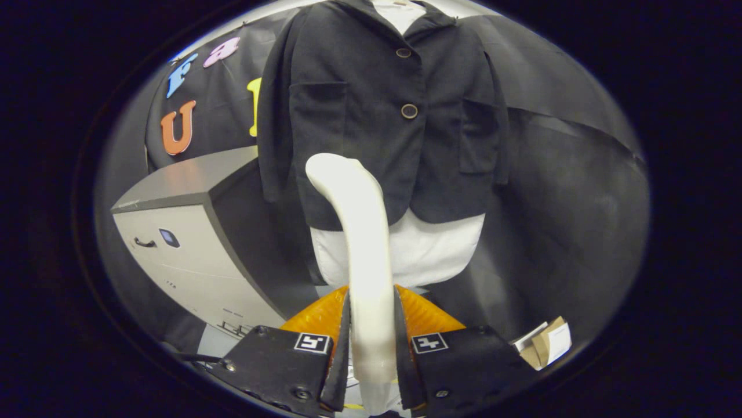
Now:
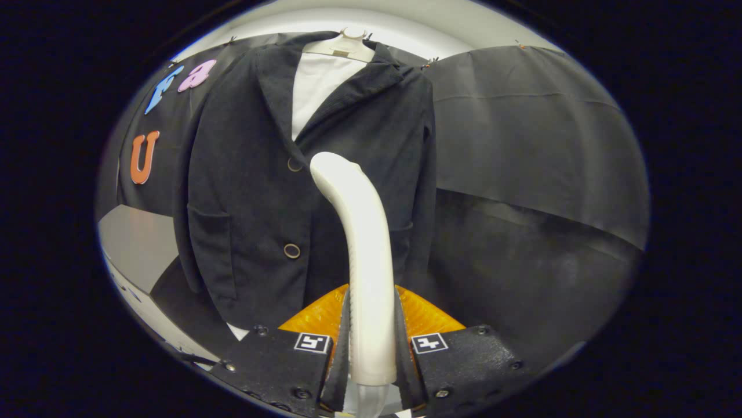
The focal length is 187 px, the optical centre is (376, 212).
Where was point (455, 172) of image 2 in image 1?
[503, 93]
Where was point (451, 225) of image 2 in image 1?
[509, 137]
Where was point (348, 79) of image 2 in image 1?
[421, 16]
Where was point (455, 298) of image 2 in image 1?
[520, 207]
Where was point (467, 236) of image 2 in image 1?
[524, 145]
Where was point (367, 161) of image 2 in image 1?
[455, 59]
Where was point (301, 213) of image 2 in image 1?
[420, 81]
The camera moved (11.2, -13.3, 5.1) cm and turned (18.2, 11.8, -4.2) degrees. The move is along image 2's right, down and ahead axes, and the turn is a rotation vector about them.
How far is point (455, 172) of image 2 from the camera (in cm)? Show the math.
Match in image 1: (503, 93)
Lens distortion: too large to triangulate
Depth: about 50.9 cm
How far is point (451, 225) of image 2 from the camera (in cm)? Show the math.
Match in image 1: (509, 137)
Lens distortion: too large to triangulate
Depth: about 52.4 cm
